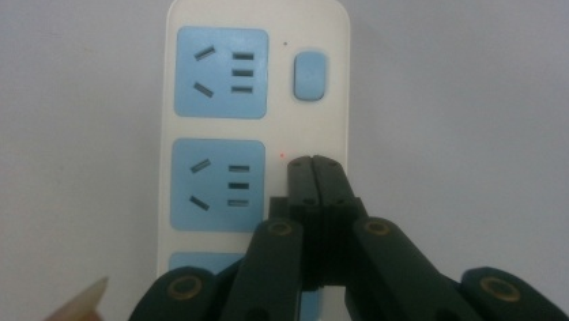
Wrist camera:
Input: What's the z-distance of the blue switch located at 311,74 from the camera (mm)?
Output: 110 millimeters
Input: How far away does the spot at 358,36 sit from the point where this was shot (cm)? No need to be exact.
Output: 14 centimeters
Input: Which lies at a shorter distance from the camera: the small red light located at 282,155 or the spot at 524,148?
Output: the small red light located at 282,155
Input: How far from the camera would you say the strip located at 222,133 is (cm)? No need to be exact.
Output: 11 centimeters
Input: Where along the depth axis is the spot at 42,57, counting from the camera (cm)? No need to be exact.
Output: 14 centimeters
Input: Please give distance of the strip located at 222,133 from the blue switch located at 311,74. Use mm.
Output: 40 millimeters
